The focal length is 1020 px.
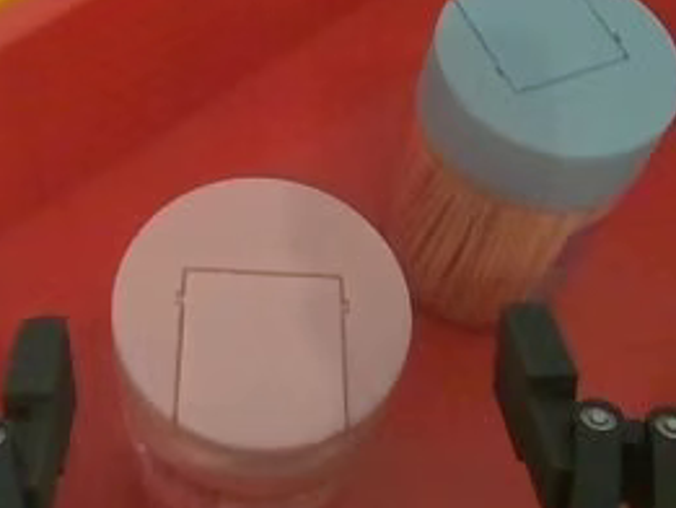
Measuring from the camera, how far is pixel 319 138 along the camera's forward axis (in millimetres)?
301

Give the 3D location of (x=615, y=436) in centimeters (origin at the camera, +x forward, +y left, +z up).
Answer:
(15.3, -3.8, -2.5)

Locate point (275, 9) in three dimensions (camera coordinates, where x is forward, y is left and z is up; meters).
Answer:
(0.293, 0.018, 0.072)

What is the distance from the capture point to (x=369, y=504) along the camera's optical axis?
0.256 m

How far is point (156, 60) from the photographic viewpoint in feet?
0.881

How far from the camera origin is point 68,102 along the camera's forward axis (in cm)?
25.4

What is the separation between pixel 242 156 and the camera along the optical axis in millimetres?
294

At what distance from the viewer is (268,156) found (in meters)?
0.296

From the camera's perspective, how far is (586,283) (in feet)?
0.955

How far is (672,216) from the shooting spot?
0.305 m

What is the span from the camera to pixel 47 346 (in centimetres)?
16.0

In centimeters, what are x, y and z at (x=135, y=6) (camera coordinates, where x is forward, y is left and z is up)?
(24.8, 5.1, 6.2)
